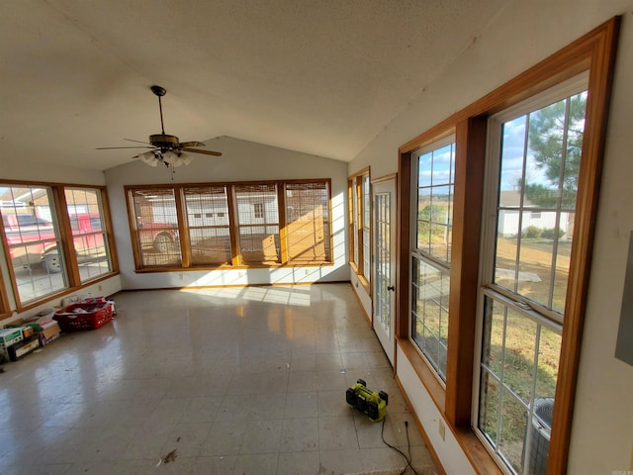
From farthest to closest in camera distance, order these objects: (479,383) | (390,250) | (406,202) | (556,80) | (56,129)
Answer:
(56,129), (390,250), (406,202), (479,383), (556,80)

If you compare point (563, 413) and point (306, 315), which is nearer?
point (563, 413)

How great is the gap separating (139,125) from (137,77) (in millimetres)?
1352

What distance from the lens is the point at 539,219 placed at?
100 centimetres

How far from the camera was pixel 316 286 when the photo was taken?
5453 millimetres

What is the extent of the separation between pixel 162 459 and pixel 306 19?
9.45ft

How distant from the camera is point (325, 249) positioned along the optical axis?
219 inches

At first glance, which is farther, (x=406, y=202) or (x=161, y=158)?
(x=161, y=158)

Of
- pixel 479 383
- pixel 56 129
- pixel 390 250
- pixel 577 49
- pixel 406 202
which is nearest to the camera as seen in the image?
pixel 577 49

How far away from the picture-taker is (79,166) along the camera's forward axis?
4762 millimetres

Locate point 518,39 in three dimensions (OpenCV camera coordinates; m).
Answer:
(0.70, -0.69, 0.92)

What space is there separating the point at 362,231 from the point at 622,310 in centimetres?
382

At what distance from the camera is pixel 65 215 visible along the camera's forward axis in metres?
4.53

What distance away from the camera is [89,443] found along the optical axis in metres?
2.04

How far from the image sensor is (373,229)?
335 cm

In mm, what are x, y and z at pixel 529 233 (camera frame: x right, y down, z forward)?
(847, -18, 1051)

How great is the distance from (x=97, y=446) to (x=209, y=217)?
4.02 meters

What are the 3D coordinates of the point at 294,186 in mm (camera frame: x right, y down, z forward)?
(-448, -1026, 5324)

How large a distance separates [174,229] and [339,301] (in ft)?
12.1

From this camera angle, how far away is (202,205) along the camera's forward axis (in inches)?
213

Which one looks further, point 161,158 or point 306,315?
point 306,315

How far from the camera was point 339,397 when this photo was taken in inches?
94.7

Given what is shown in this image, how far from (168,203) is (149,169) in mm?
730
